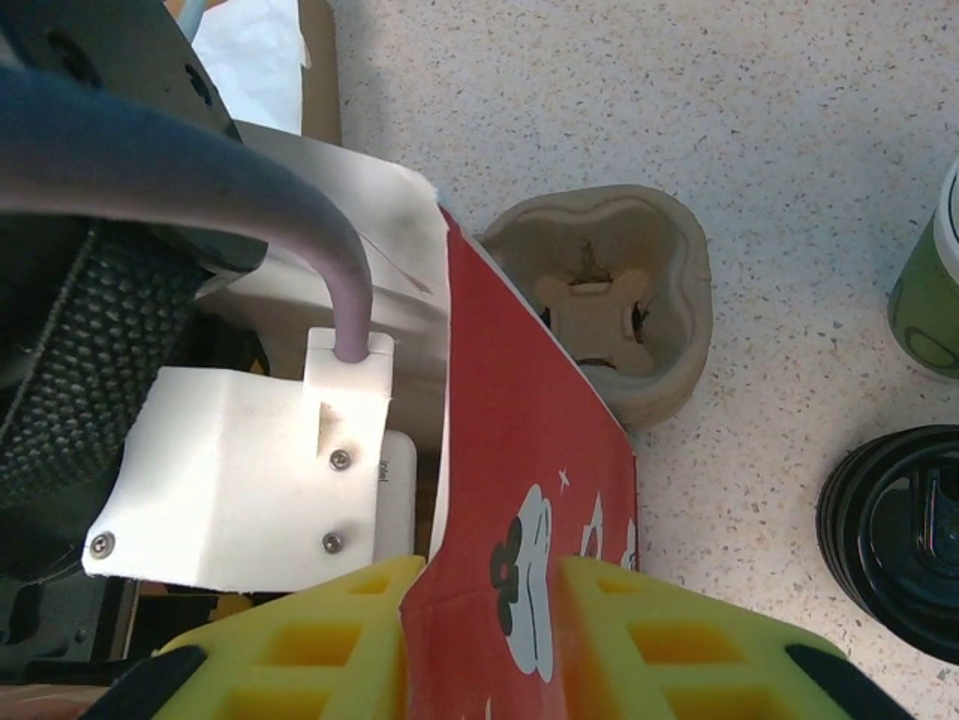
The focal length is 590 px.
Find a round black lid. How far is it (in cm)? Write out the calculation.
Location: (898, 540)
Edges: (887, 435), (887, 627)
Apparent size = 627 - 435 = 192 px
Real size ≈ 7.8 cm
Distance = focal length * real size / apparent size = 590 * 7.8 / 192 = 24.0 cm
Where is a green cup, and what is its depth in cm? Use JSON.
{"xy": [931, 284], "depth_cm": 23.0}
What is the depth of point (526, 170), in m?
0.392
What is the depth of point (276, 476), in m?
0.140
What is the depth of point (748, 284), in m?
0.326
